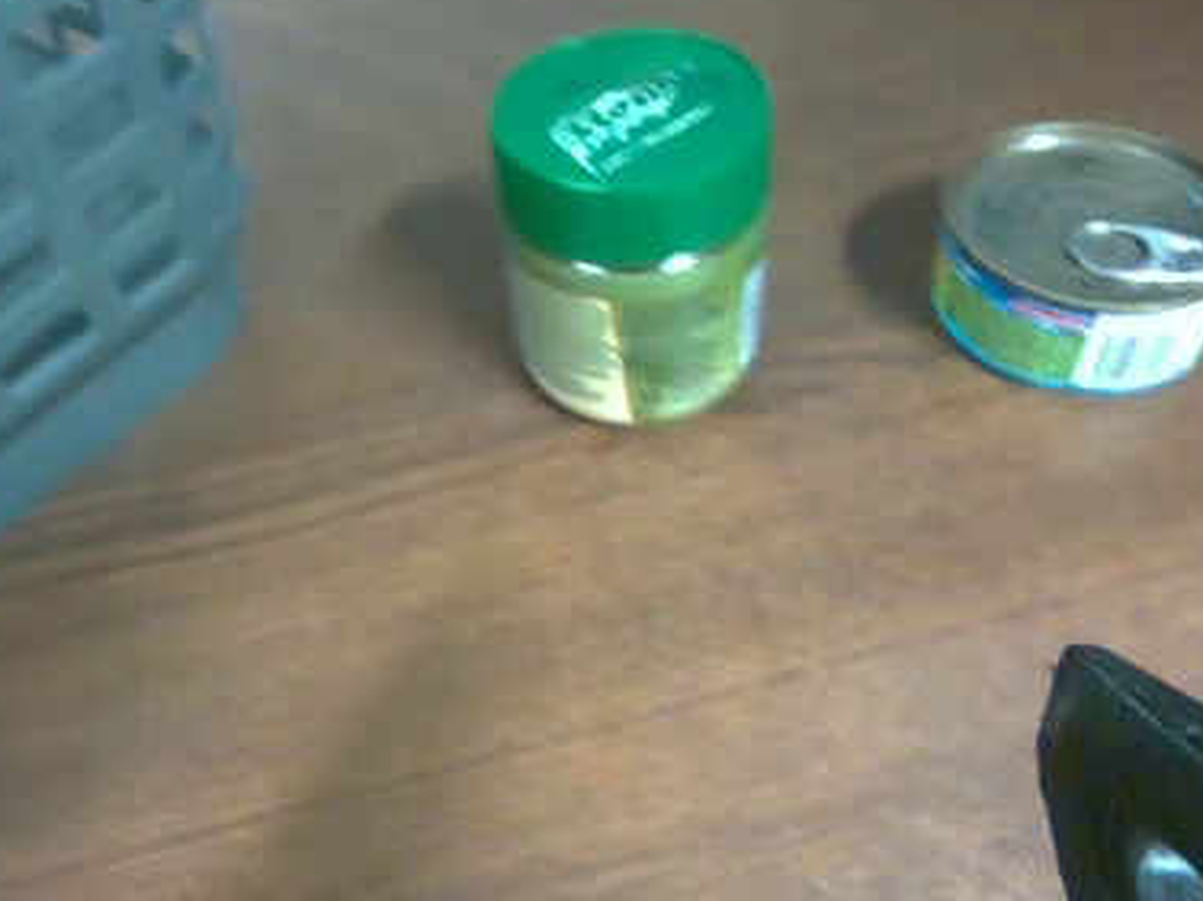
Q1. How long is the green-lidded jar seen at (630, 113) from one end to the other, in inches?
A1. about 3.9 in

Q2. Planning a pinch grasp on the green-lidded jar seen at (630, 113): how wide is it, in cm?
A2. about 6.0 cm

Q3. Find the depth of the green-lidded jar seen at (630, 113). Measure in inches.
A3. about 9.5 in

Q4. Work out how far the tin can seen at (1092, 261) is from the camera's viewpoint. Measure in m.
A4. about 0.263 m

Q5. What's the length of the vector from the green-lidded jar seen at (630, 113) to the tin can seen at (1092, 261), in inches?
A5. about 5.0 in

